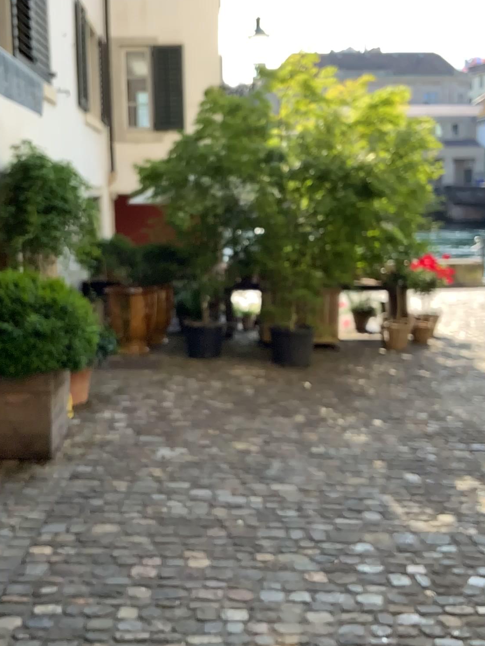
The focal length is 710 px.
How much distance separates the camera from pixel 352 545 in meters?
3.29

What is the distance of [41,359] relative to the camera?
4215mm

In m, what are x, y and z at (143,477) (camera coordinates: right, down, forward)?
(-0.56, 0.88, 4.05)

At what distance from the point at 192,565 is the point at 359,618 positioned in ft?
2.39

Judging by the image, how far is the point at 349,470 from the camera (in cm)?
429

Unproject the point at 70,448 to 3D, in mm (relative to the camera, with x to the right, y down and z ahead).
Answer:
(-1099, 801, 4551)

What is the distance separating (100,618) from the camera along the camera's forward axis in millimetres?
2594

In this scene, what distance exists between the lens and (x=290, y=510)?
368cm

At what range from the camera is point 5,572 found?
289 centimetres

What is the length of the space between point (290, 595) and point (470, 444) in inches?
98.4

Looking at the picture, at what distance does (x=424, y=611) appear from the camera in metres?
2.76

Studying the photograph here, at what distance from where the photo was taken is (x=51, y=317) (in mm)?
4285

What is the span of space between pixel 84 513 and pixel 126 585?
75 centimetres

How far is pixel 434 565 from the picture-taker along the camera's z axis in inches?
123

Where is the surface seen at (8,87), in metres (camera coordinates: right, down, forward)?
(-1.04, -1.04, 3.06)
